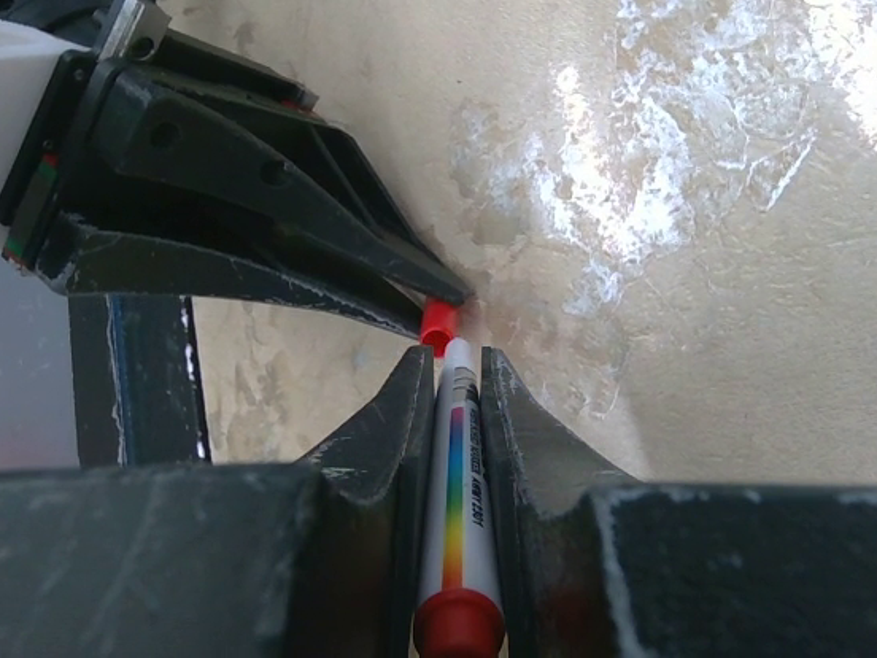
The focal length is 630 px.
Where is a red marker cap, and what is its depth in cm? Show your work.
Position in the image: (458, 625)
Endpoints: (415, 623), (502, 623)
Apparent size = 502 - 415 = 87 px
Real size: about 1.1 cm
Distance = focal length * real size / apparent size = 630 * 1.1 / 87 = 8.0 cm
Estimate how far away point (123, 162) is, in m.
0.15
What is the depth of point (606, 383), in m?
0.20
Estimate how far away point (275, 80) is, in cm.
21.7
